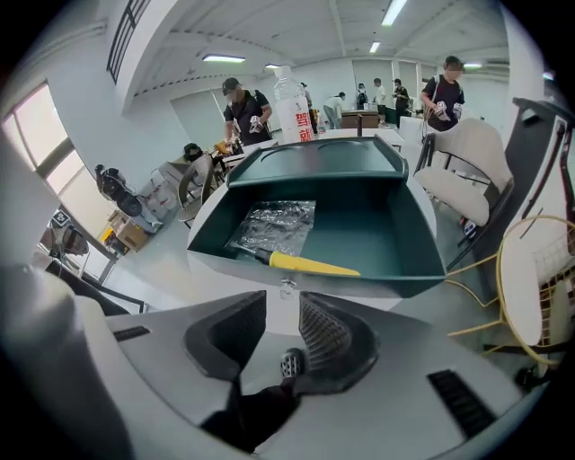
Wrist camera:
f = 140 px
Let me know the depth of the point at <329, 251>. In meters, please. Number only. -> 0.154
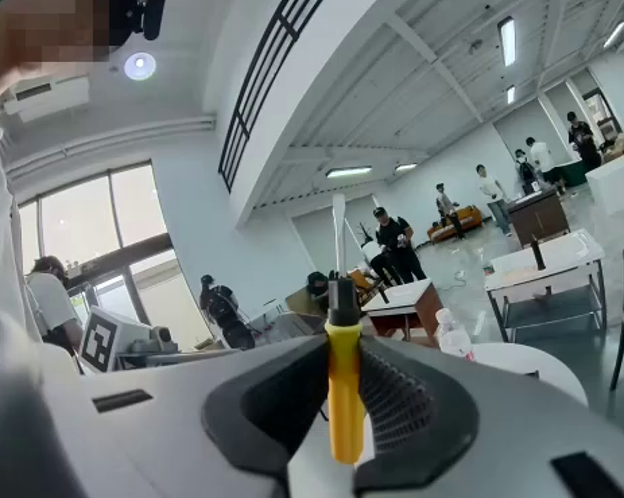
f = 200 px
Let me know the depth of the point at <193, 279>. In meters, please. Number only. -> 3.305
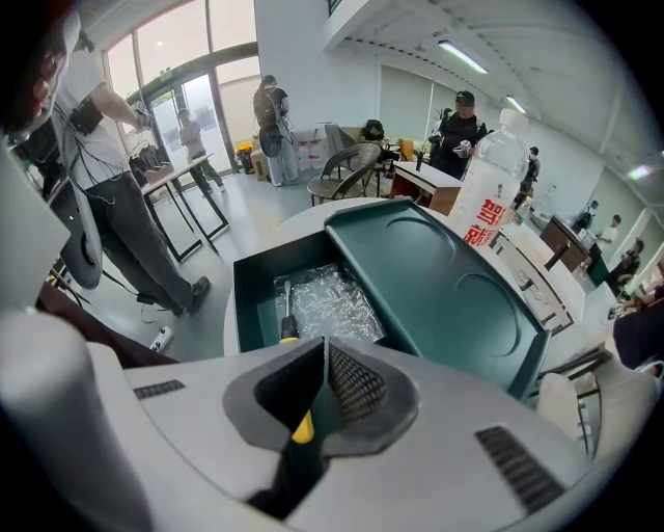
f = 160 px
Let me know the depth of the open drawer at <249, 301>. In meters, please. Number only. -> 0.166
